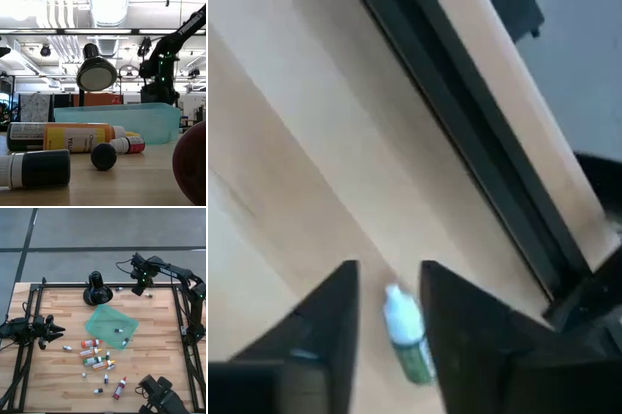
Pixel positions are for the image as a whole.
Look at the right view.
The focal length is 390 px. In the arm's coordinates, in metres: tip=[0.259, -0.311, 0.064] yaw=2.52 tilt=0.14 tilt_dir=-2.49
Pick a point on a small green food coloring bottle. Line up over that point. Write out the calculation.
Small green food coloring bottle: pixel (409, 338)
Where the gripper would land: (376, 223)
Gap right in the picture: about 0.016 m
Gap up in the picture: about -0.057 m
Picture right, in the arm's axes = (cos(yaw), sin(yaw)) = (cos(2.52), sin(2.52)) = (-0.813, 0.582)
Picture up, in the arm's axes = (-sin(yaw), cos(yaw)) = (-0.582, -0.813)
Move = gap right * picture right + gap up * picture up = 0.016 * (-0.813, 0.582) + (-0.057) * (-0.582, -0.813) = (0.020, 0.056) m
New position = tip + move = (0.259, -0.311) + (0.020, 0.056) = (0.279, -0.255) m
Distance to move = sqrt(0.020^2 + 0.056^2) = 0.059 m
Lined up already (within 0.02 m)? 0.059 >= 0.02, so no
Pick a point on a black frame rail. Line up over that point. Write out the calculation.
Black frame rail: pixel (494, 158)
Where the gripper would land: (376, 223)
Gap right in the picture: about 0.045 m
Gap up in the picture: about 0.031 m
Picture right, in the arm's axes = (cos(yaw), sin(yaw)) = (cos(2.52), sin(2.52)) = (-0.813, 0.582)
Picture up, in the arm's axes = (-sin(yaw), cos(yaw)) = (-0.582, -0.813)
Move = gap right * picture right + gap up * picture up = 0.045 * (-0.813, 0.582) + 0.031 * (-0.582, -0.813) = (-0.055, 0.001) m
New position = tip + move = (0.259, -0.311) + (-0.055, 0.001) = (0.204, -0.310) m
Distance to move = sqrt((-0.055)^2 + 0.001^2) = 0.055 m
Lined up already (within 0.02 m)? 0.055 >= 0.02, so no
